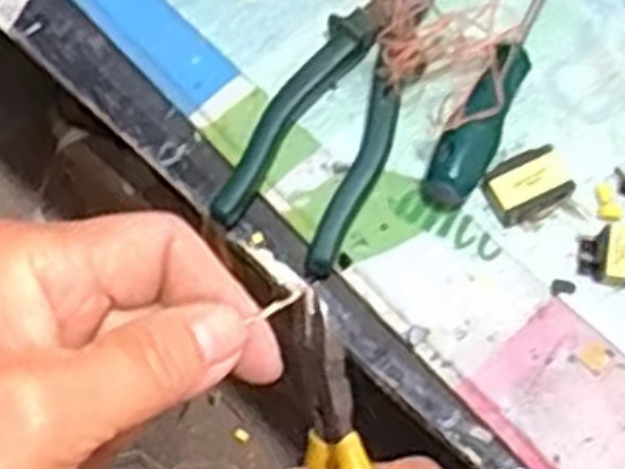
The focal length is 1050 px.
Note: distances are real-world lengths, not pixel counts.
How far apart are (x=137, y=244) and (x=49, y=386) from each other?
0.157 ft

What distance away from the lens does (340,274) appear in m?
0.55

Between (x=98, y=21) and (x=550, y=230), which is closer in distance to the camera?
(x=550, y=230)

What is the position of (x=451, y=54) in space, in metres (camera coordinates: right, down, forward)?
(0.075, -0.097, 0.572)

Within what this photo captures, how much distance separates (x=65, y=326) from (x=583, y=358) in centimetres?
33.3

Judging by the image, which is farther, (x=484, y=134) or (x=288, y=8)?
(x=288, y=8)

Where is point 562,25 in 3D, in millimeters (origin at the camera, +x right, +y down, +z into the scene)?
(138, -115, 587)

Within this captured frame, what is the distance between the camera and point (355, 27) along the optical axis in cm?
56.7

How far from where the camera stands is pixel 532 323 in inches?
20.75

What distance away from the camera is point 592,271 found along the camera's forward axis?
0.53m

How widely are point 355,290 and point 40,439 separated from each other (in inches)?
13.01

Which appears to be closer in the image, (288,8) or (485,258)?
(485,258)

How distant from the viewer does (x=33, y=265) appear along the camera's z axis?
0.24 meters

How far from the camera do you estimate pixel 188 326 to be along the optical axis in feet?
0.84

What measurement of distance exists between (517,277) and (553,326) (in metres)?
0.03

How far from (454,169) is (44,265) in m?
0.32

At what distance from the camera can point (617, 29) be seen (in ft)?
1.92

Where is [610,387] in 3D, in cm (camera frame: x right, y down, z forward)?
(14.6, 7.5, 51.2)

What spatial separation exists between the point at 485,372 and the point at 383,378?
2.02 inches

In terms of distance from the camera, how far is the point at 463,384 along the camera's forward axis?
520mm

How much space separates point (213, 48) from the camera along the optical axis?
593 millimetres
